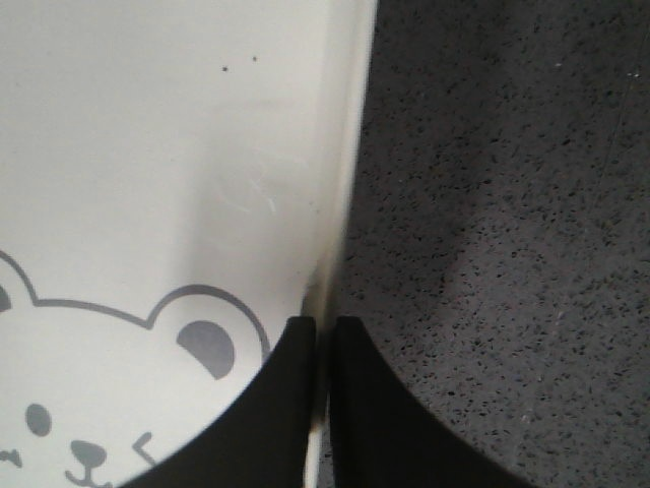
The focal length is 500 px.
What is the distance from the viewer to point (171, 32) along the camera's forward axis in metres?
0.136

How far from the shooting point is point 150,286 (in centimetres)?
13.9

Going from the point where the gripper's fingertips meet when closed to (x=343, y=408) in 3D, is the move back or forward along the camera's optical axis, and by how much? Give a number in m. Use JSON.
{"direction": "back", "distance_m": 0.034}

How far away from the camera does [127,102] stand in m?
0.138

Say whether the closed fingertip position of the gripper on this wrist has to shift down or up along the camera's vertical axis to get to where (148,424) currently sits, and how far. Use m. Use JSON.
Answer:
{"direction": "down", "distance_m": 0.026}

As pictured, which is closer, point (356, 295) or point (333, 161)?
point (333, 161)

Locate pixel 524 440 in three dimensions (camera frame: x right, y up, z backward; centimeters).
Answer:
(9.9, -10.5, -24.8)

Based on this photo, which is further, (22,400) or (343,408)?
(22,400)

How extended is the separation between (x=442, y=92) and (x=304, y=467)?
0.227 metres

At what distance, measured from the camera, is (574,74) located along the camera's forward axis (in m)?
0.248

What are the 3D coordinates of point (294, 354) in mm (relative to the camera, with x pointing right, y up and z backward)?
(-6, -24, -96)

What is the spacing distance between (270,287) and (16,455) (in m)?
0.099

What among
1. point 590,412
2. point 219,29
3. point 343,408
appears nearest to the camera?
point 343,408

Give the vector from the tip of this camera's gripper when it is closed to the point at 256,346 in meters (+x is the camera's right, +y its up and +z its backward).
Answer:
(-0.018, -0.003, -0.018)

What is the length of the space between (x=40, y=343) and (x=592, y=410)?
238mm

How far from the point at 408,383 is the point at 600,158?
14.5 cm

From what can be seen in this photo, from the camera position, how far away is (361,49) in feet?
0.448

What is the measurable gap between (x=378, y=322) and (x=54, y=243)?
6.45 inches

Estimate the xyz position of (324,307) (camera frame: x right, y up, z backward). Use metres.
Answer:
(0.000, -0.021, -0.127)

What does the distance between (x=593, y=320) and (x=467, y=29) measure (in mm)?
156

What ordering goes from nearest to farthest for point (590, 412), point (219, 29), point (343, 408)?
point (343, 408), point (219, 29), point (590, 412)

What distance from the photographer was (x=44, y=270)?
144mm

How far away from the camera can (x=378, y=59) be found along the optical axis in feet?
0.860

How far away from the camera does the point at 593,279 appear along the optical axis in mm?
243

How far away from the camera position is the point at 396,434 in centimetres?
7.1

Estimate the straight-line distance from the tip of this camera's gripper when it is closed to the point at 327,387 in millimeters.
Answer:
9

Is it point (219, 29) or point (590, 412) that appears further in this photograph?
point (590, 412)
